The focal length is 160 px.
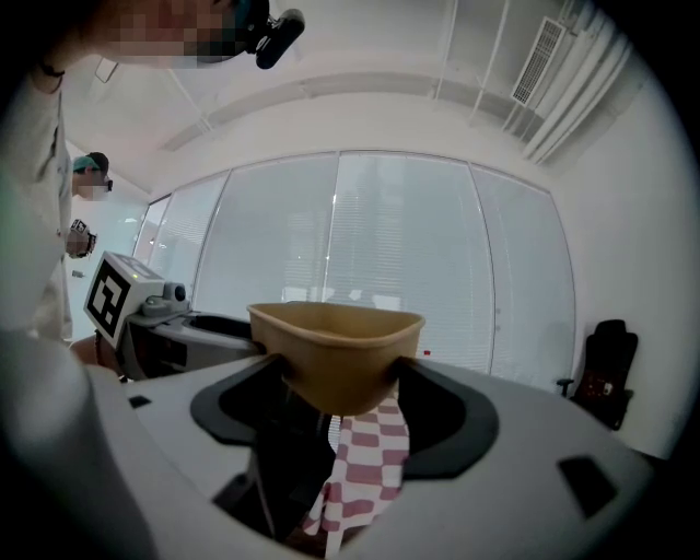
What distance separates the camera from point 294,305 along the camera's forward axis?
15.3cm

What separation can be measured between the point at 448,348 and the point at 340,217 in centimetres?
104.7

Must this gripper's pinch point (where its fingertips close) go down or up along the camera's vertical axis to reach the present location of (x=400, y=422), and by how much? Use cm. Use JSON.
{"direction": "down", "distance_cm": 46.2}

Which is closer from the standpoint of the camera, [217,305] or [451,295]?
[451,295]

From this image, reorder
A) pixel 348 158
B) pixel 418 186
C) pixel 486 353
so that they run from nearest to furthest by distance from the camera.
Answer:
pixel 486 353 → pixel 418 186 → pixel 348 158

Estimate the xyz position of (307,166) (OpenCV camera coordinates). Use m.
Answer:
(-0.273, -0.900, 1.153)

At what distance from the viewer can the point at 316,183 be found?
1.110m

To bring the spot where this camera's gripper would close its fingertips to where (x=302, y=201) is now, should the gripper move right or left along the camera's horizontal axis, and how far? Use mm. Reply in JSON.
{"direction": "left", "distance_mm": 276}

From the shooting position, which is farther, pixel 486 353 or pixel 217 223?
pixel 217 223

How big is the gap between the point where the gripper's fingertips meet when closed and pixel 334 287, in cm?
85.9

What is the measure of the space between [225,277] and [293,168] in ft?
3.279

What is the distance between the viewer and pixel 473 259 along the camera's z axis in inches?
34.79

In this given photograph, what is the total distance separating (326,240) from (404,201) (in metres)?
0.582

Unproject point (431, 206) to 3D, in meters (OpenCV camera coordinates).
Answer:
(0.602, -0.495, 0.980)

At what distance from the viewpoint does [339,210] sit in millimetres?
1046

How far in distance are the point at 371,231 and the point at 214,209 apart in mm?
1373

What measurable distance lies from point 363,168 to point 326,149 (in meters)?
0.386

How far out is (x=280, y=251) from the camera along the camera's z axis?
104.5 centimetres

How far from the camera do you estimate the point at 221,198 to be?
3.993 feet

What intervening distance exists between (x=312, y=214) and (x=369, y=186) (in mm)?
446

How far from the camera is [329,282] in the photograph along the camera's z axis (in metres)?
0.971

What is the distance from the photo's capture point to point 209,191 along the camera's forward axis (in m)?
1.259

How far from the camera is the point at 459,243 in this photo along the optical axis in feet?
2.999

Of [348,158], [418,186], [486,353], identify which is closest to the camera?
[486,353]

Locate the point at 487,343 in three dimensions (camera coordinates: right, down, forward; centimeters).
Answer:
(88.6, 39.5, 77.8)

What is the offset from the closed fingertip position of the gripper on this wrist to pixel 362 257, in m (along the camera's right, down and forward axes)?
(0.128, -0.184, 0.868)

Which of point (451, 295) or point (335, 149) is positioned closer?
point (451, 295)
